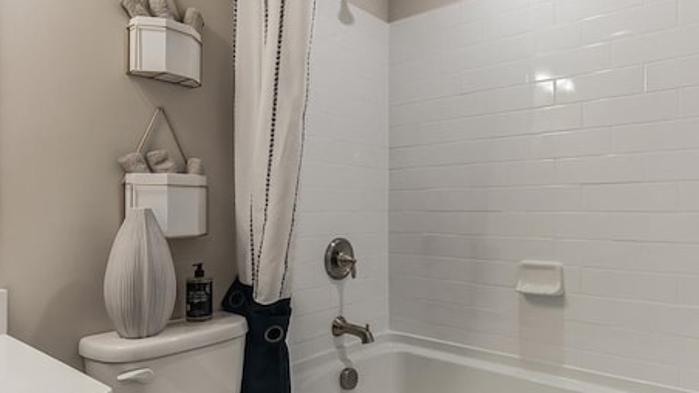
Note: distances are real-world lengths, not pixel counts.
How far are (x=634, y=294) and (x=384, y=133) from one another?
4.15ft

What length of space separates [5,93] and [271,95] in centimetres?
64

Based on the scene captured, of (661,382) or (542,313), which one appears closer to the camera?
(661,382)

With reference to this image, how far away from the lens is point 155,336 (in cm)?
122

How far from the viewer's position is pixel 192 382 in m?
1.23

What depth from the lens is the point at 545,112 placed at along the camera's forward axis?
173 centimetres

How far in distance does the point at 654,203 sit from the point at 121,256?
1.64m

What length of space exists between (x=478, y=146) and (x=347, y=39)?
0.74 m

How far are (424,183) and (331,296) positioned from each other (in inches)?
26.3

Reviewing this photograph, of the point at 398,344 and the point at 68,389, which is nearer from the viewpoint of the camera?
the point at 68,389

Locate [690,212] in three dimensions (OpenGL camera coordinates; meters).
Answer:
(1.11, -0.05, -1.41)

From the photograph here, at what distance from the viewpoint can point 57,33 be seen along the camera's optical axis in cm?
127

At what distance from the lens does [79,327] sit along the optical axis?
1257 mm

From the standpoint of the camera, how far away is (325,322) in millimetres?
1874

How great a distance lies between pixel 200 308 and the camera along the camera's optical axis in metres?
1.38

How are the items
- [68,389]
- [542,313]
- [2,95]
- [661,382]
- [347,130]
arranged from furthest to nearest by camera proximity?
[347,130] → [542,313] → [661,382] → [2,95] → [68,389]

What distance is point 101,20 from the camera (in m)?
1.34

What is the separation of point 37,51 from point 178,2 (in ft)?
1.44

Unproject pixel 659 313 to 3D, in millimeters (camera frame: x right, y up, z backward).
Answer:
(1046, -393, -1451)

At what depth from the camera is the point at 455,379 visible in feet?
6.05

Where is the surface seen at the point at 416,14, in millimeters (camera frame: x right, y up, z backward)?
(321, 844, -2170)

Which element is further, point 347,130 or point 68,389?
point 347,130

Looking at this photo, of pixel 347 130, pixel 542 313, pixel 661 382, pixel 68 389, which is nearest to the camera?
pixel 68 389
